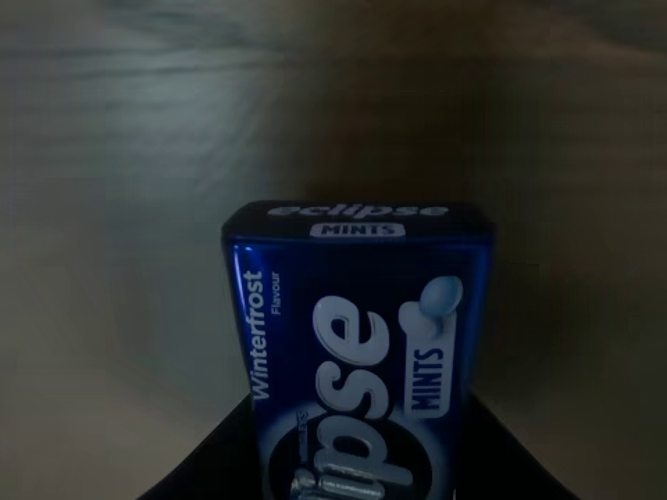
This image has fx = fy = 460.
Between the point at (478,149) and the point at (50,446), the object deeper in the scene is the point at (50,446).
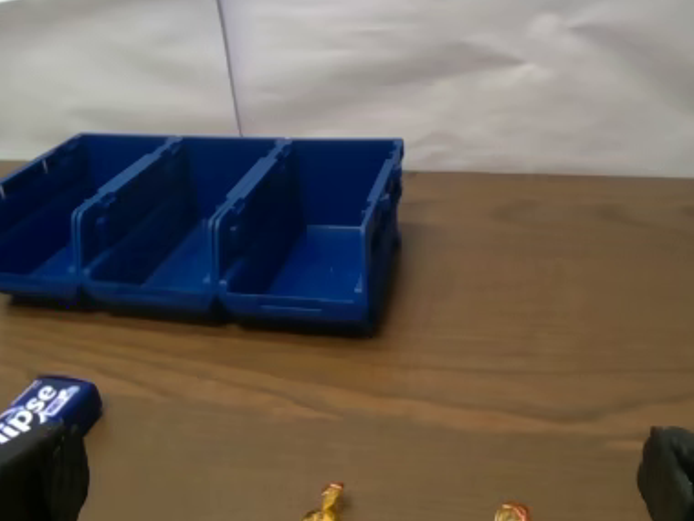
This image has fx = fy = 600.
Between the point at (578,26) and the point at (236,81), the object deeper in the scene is the point at (236,81).
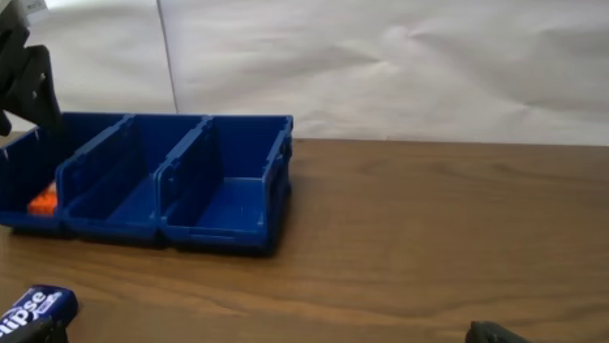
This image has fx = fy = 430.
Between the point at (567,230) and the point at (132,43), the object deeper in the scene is the point at (132,43).
